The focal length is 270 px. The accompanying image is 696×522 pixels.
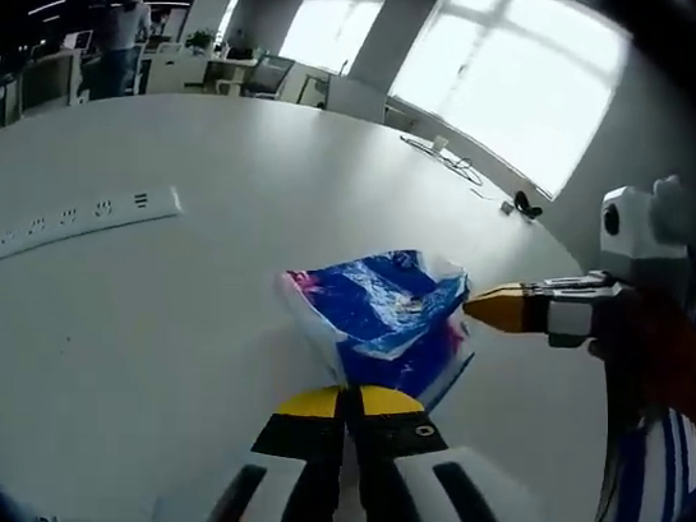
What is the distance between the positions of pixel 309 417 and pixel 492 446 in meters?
0.177

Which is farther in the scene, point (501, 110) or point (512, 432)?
point (501, 110)

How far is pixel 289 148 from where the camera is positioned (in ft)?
1.442

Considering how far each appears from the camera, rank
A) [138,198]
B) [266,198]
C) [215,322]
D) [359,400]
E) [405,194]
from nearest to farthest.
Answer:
[359,400], [215,322], [138,198], [266,198], [405,194]

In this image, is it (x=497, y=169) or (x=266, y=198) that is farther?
(x=497, y=169)

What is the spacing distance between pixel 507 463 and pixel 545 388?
0.453ft

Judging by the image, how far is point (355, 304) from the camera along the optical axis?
14.3 centimetres

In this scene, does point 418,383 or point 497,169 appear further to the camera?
point 497,169

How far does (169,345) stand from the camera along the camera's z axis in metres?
0.132

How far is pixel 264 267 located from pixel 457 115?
2.262 meters

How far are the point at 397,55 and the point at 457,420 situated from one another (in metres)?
2.781

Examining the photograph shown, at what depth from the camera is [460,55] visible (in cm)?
164.0

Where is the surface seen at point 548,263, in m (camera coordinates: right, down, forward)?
(0.596, 0.003, 0.641)

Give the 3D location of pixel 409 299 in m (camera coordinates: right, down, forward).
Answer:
(0.037, 0.023, 0.159)

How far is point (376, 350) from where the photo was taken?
11.7 cm

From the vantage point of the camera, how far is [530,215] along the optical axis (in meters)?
1.067

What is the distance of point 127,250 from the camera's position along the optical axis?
0.531 ft

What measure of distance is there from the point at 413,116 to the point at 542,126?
1121 millimetres

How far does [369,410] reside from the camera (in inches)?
3.45

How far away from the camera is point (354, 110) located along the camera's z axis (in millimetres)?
1124

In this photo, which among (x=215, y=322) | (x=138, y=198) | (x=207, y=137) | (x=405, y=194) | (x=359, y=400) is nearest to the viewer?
(x=359, y=400)

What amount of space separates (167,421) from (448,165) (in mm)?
1176

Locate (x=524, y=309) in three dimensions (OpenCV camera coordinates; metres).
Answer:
(0.115, 0.031, 0.147)
